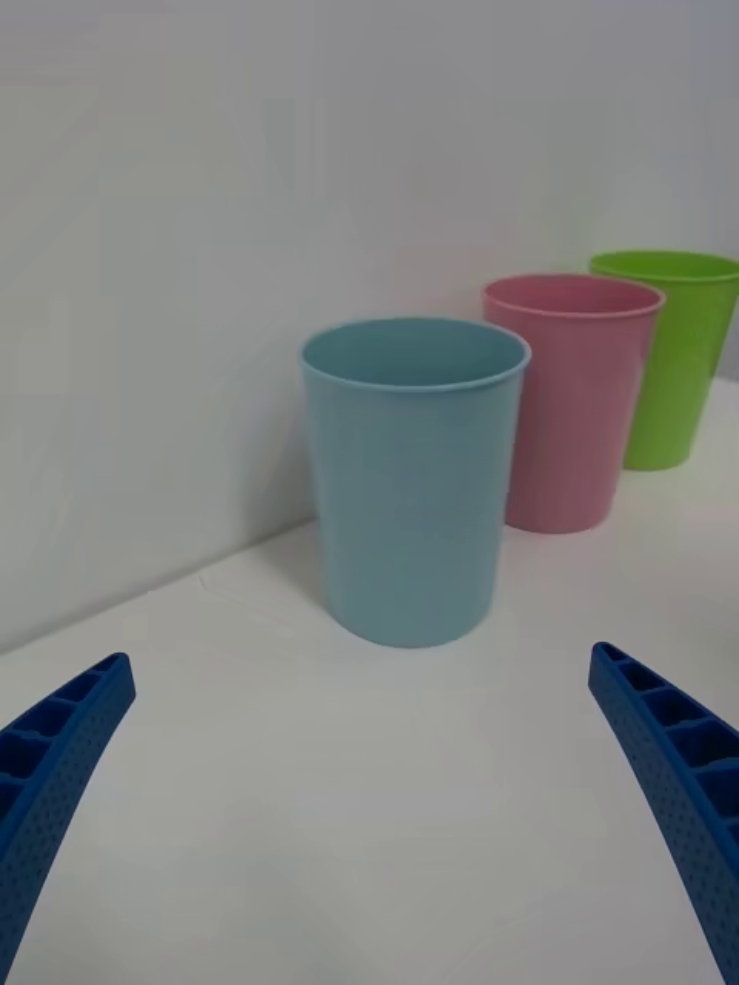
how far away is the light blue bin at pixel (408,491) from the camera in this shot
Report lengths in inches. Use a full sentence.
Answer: The estimated depth of the light blue bin at pixel (408,491) from the camera is 15.9 in.
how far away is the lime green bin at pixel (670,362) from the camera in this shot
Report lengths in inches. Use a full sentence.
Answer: The estimated depth of the lime green bin at pixel (670,362) from the camera is 25.2 in.
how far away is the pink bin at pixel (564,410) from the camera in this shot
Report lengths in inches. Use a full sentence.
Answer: The estimated depth of the pink bin at pixel (564,410) from the camera is 21.6 in.
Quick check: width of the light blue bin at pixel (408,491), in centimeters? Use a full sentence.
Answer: Width-wise, the light blue bin at pixel (408,491) comes in at 14.6 cm.
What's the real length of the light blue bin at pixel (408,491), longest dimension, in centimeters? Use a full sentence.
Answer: At full length, the light blue bin at pixel (408,491) measures close to 26.8 cm.
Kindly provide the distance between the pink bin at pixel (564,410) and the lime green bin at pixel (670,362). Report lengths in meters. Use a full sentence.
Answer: The 3D distance between the pink bin at pixel (564,410) and the lime green bin at pixel (670,362) comes to 0.184 m.
